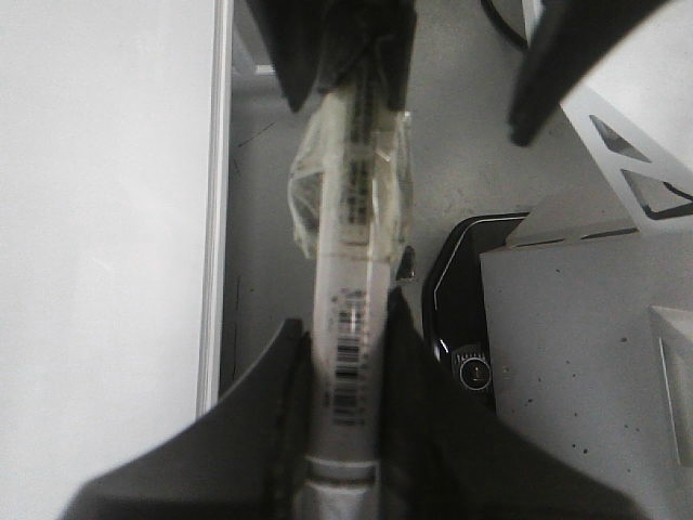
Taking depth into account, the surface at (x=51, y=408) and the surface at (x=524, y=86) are 30.2 cm apart.
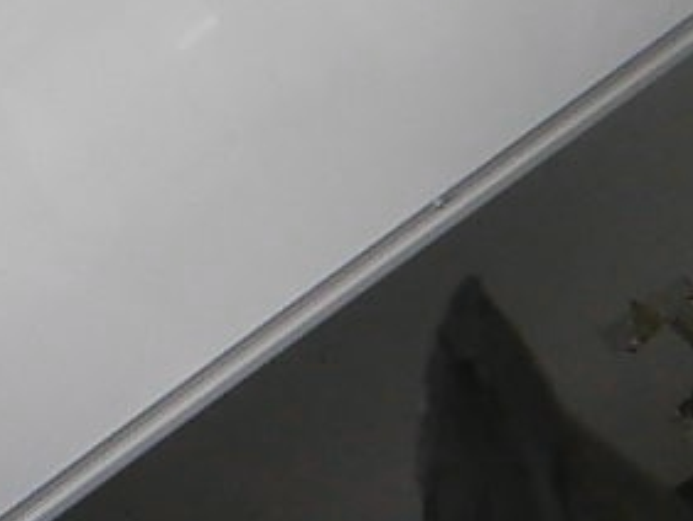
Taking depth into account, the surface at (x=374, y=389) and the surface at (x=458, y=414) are 107.5 cm apart.
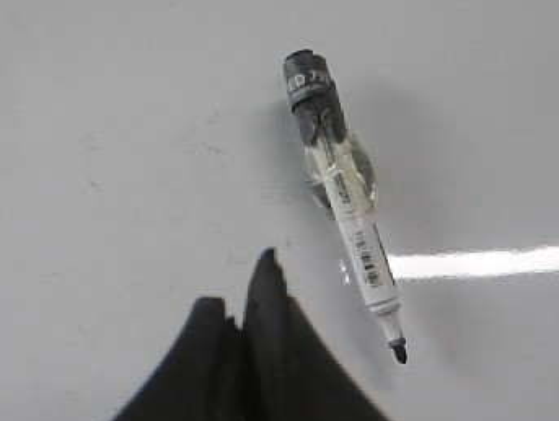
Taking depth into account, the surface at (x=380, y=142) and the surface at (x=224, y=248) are 8.5 cm apart.
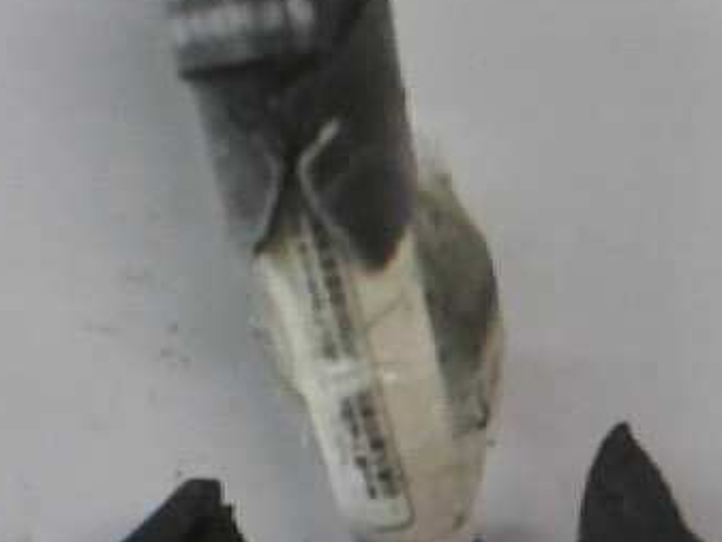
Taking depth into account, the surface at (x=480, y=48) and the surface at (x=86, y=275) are 5.6 cm apart.
